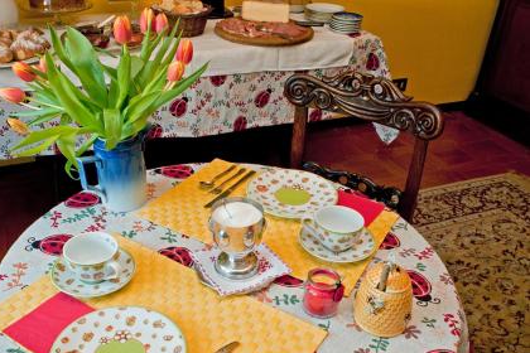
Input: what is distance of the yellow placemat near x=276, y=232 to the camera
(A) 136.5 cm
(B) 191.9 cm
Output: A
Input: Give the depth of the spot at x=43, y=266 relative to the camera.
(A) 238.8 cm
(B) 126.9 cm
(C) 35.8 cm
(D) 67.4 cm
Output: B
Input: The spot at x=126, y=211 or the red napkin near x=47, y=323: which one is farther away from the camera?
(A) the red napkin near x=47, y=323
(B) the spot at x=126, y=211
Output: B
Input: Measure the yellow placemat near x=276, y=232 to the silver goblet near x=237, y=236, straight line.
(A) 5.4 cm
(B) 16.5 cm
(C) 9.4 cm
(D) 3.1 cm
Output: B
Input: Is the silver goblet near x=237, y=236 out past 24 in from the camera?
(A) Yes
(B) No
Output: A
